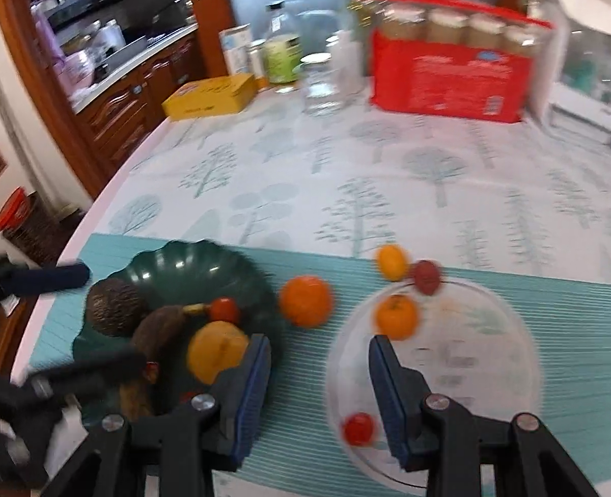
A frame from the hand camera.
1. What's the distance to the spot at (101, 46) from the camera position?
Approx. 107.0 cm
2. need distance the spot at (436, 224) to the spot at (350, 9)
Approx. 54.0 cm
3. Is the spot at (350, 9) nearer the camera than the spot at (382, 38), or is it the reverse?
The spot at (382, 38)
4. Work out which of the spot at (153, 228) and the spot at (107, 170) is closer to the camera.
The spot at (153, 228)
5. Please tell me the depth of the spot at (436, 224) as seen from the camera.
Approx. 33.2 cm
